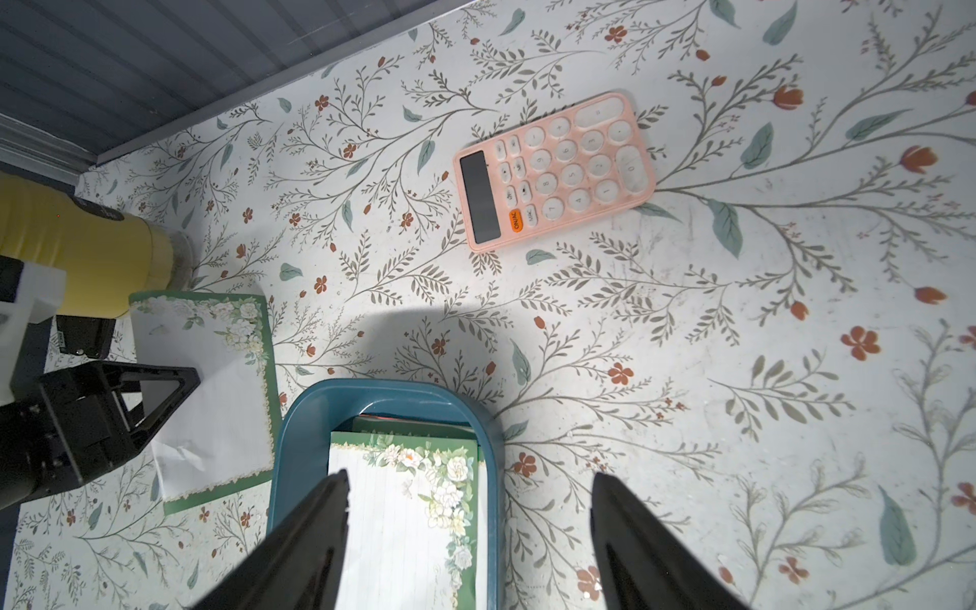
I'm curious how long the pink calculator located at (555,169) is.
14.3 cm
Let me know whether the pink calculator located at (555,169) exceeds 4.4 cm in width. Yes or no?
yes
What's the distance to the stationery paper located at (401,528) from the camera position?
25.5 cm
Which is farther from the spot the photo was taken from, the yellow cup located at (89,253) or the pink calculator located at (555,169)?
the yellow cup
